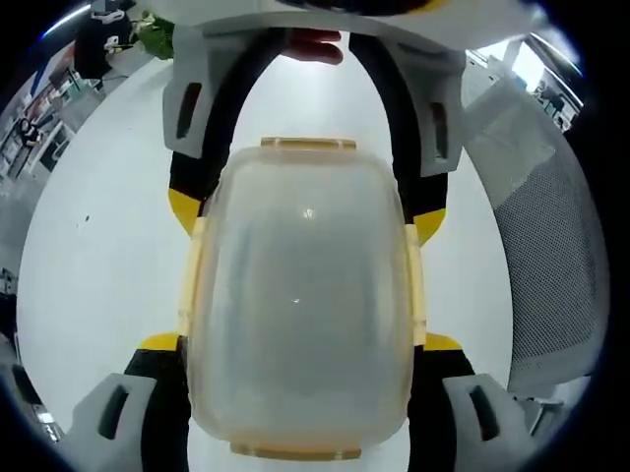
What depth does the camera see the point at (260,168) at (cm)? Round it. 17 centimeters
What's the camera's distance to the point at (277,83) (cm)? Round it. 30 centimeters
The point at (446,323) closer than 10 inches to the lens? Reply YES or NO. YES
